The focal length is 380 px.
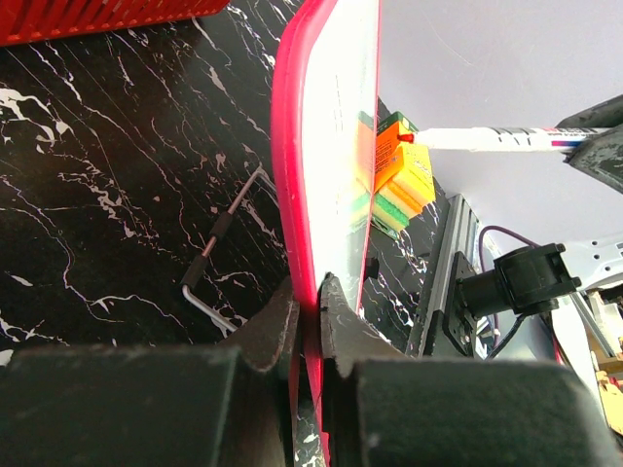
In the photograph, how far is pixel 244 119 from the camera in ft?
1.277

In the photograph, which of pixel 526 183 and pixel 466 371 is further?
pixel 526 183

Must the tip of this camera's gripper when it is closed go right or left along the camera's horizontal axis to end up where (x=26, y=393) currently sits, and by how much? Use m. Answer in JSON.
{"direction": "left", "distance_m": 0.022}

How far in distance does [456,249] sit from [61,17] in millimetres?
611

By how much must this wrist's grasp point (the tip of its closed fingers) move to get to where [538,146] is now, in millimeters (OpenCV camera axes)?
(100, -59, 13)

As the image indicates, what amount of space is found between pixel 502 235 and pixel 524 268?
1.220ft

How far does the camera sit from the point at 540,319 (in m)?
0.868

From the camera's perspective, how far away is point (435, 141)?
0.495 ft

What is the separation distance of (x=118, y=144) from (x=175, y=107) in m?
0.074

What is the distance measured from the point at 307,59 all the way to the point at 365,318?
34.5 centimetres

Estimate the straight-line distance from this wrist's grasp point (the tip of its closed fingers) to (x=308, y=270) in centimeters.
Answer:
4.5

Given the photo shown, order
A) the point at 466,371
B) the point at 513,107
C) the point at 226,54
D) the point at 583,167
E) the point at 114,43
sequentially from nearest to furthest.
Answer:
the point at 466,371 < the point at 583,167 < the point at 114,43 < the point at 226,54 < the point at 513,107

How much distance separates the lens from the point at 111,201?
251mm

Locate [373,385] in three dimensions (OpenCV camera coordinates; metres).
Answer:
(0.006, 0.014, 0.036)

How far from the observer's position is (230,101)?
0.384 m

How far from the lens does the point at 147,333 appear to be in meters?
0.233

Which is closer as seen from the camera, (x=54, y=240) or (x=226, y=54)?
(x=54, y=240)

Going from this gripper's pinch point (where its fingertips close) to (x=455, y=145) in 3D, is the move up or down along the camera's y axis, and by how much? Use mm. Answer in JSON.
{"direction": "up", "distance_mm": 57}

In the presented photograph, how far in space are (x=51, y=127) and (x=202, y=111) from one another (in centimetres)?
13.5

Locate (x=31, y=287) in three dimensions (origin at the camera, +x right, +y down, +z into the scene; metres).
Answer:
(-0.149, 0.027, 0.199)

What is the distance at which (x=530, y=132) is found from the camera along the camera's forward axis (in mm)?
161

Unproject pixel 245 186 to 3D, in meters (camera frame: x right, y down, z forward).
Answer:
(-0.062, -0.047, 0.350)

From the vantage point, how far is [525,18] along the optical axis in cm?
61.9

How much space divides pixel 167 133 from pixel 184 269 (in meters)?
0.117

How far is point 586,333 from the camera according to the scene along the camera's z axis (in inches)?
45.59

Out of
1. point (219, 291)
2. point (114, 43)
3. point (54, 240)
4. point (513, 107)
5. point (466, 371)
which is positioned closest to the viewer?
point (466, 371)

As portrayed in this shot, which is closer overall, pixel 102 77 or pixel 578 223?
pixel 102 77
